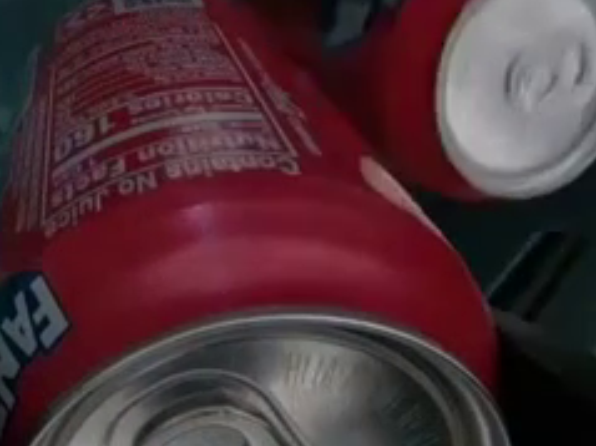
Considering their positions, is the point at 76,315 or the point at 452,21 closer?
the point at 76,315

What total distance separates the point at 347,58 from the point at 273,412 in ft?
0.464

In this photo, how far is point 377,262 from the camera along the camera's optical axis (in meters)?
0.084

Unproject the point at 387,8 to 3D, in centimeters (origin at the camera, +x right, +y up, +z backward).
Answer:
(2.0, 5.1, -20.0)

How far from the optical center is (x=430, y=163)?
0.204 metres

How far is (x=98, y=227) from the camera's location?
0.082 meters

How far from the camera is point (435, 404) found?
8.7cm

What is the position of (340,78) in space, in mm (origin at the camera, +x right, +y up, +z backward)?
(10, 37, -214)

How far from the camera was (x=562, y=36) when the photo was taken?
0.659 ft

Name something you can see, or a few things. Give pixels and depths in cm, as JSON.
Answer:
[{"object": "red soda can", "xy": [198, 227], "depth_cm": 8.0}]

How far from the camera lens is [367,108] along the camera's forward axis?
0.675 ft

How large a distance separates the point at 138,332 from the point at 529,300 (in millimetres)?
203

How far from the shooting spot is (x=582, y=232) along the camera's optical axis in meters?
0.262

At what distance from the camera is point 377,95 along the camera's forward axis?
0.202 m

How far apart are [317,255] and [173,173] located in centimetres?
1.8

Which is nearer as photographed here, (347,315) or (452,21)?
(347,315)

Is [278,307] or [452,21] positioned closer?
[278,307]
